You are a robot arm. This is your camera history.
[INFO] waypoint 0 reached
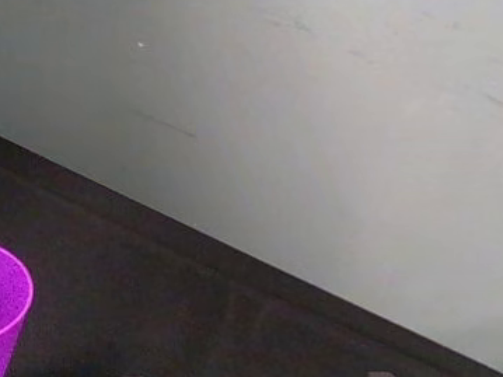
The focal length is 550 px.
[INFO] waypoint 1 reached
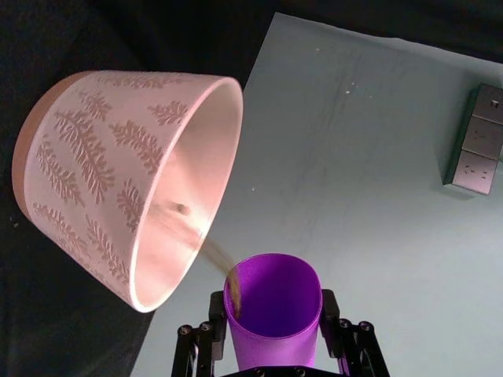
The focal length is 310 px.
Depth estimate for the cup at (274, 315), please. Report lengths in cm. 17.5
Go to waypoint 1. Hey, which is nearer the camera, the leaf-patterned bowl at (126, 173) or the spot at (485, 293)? leaf-patterned bowl at (126, 173)
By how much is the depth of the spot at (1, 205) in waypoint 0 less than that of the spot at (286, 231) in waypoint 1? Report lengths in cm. 37.2
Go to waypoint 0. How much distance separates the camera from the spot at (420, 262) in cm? 70.9
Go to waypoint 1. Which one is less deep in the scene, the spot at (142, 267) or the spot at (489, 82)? spot at (142, 267)
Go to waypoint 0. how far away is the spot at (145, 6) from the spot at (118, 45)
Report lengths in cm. 6.4
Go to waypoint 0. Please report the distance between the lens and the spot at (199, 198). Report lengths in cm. 75.9
